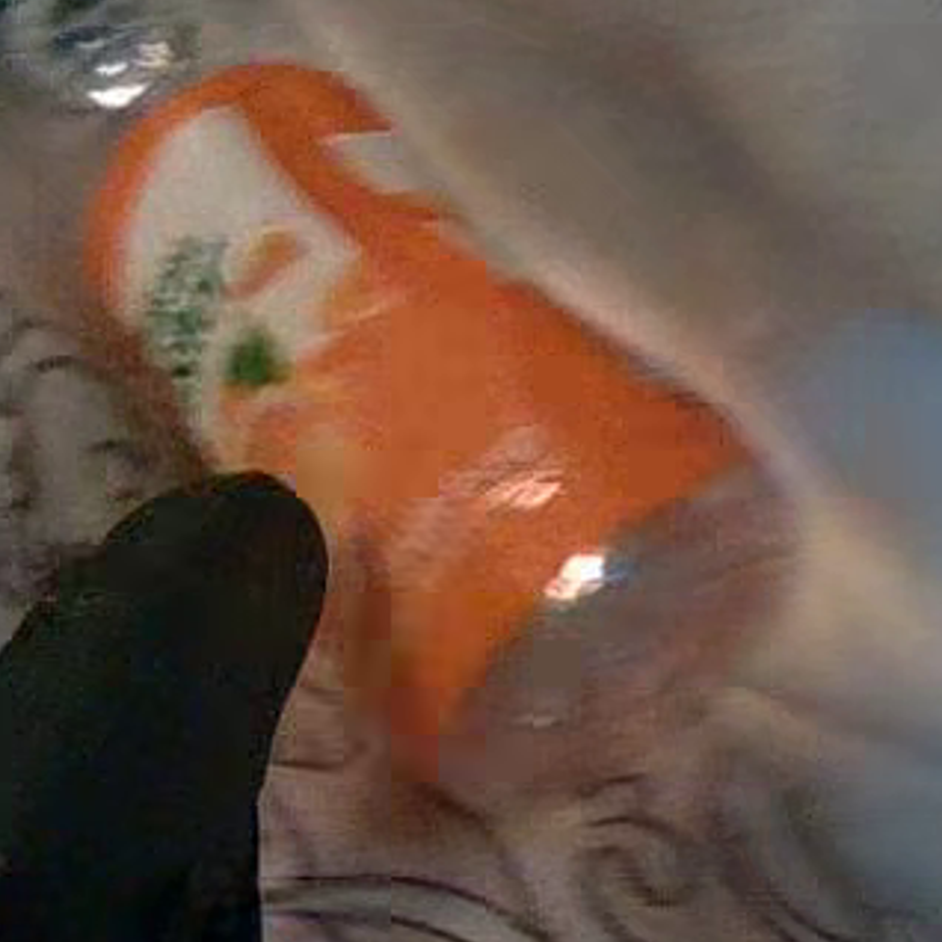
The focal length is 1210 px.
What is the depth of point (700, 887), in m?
0.146
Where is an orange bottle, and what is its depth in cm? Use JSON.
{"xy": [564, 537], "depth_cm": 12.2}
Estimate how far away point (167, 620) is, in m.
0.074
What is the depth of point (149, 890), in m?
0.067
